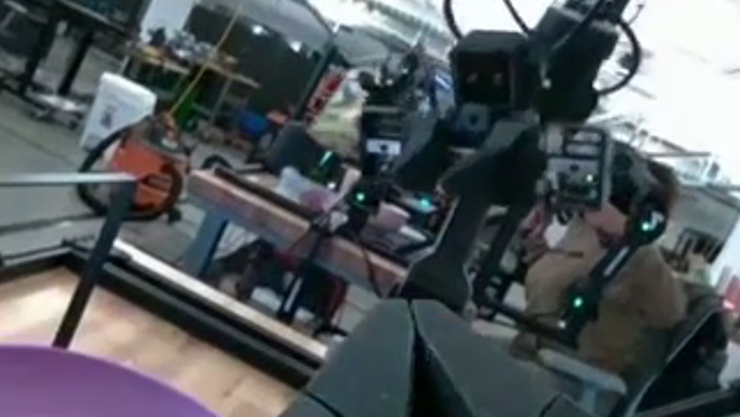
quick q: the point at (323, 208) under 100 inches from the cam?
Yes.
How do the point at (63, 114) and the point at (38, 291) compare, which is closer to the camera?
point at (38, 291)
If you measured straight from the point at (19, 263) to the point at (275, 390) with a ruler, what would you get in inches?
10.6
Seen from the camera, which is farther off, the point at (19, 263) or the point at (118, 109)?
point at (118, 109)
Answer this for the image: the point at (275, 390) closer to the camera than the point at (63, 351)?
No.
